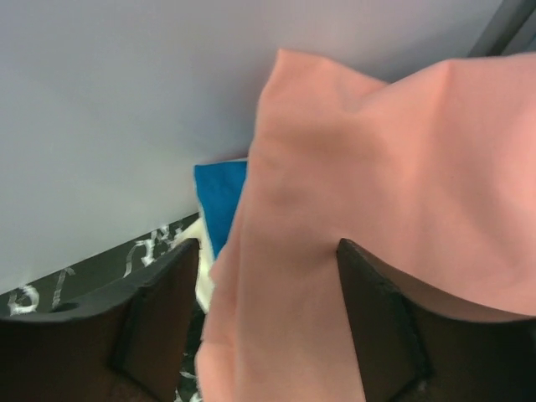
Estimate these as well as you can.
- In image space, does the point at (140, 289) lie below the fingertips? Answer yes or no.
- Yes.
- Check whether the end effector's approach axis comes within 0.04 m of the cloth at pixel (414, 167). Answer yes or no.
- no
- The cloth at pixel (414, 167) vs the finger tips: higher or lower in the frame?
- In the frame, the cloth at pixel (414, 167) appears higher than the finger tips.
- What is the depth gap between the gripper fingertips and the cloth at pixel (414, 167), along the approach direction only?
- 0.036 m ahead.
